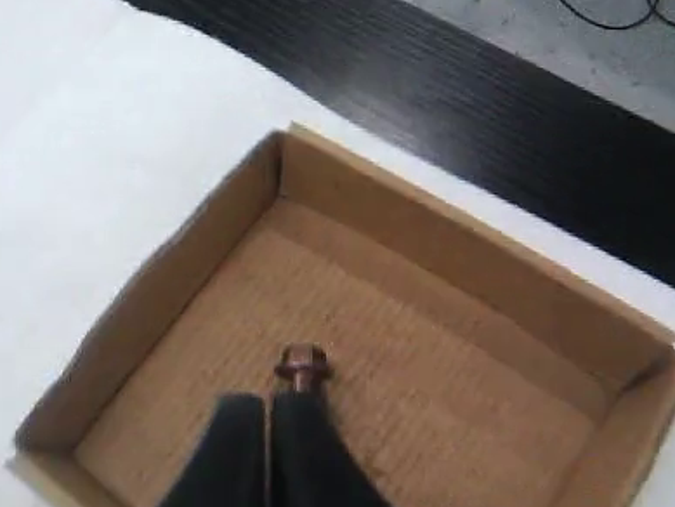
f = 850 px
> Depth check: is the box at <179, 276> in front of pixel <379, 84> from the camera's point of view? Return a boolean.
True
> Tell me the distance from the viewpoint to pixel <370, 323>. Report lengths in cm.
31.9 cm
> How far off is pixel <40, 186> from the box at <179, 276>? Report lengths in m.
0.080 m
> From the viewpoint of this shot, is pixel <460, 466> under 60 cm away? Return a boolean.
True
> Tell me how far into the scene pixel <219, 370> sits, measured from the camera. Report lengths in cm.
30.8 cm
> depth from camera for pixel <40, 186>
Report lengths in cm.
33.4 cm
